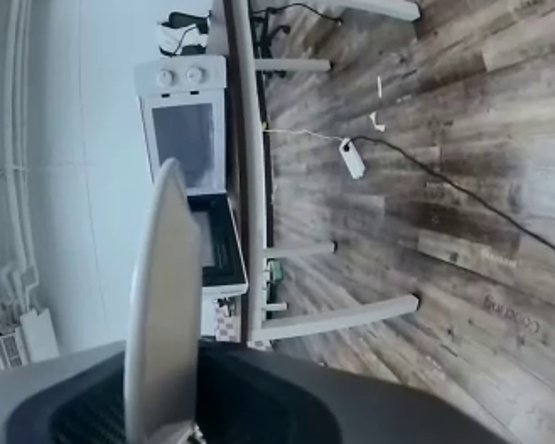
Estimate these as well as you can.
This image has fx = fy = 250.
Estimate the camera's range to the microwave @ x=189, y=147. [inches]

About 29 in from the camera.

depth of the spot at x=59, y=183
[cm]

Looks like 214 cm.

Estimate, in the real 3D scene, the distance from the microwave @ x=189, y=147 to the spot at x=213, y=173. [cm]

It's about 12 cm.

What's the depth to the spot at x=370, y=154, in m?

That's 1.33 m.

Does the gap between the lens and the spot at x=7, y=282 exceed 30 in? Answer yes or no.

yes

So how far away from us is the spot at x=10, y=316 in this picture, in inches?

The depth is 66 in.

